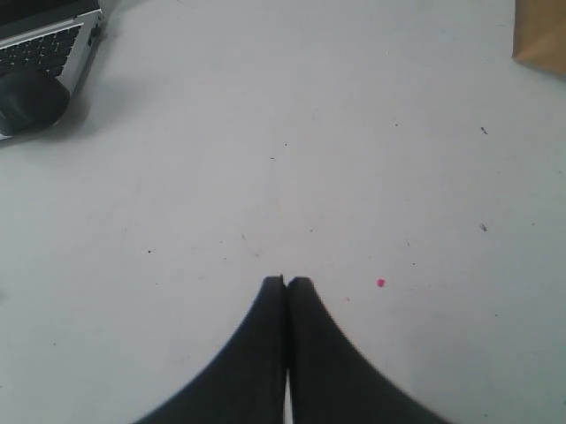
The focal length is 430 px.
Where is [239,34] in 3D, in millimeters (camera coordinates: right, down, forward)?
(-44, -163, 453)

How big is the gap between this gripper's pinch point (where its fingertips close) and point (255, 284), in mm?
136

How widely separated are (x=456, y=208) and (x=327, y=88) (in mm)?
155

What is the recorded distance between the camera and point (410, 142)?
0.976 feet

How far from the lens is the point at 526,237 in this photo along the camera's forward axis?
0.232 meters

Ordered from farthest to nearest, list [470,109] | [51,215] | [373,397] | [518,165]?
[51,215] > [470,109] > [518,165] > [373,397]

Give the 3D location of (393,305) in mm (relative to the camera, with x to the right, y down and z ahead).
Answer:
(58, 58, 225)

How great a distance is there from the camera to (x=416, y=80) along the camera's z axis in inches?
13.29

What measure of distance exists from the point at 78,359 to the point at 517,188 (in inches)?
10.62

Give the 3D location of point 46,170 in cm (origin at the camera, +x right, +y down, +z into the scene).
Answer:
(-20.5, -1.9, 38.2)

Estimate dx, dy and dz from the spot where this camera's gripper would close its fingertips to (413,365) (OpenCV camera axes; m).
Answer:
(0.059, 0.049, 0.084)

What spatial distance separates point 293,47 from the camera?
0.412 m

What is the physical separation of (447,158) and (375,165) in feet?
0.147

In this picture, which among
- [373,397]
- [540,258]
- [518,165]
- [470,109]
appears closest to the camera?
[373,397]

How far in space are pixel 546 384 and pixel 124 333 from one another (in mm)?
214

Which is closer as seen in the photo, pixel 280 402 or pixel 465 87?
pixel 280 402

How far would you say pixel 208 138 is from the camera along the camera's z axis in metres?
0.355

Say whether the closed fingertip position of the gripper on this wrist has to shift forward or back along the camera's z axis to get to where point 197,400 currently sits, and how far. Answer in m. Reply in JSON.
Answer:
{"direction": "back", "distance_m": 0.055}

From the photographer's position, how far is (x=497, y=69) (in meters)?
0.324

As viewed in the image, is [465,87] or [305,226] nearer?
[305,226]

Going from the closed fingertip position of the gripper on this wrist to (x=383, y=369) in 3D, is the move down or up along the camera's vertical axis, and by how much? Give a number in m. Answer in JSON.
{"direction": "down", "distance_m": 0.051}

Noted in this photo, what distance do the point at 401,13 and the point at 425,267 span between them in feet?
0.869

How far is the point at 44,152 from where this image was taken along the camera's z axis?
0.402m

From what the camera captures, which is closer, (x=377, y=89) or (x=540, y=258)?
(x=540, y=258)

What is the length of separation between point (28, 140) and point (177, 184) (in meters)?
0.193

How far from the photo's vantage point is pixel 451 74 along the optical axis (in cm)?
33.2

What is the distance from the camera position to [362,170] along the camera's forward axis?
0.958 feet
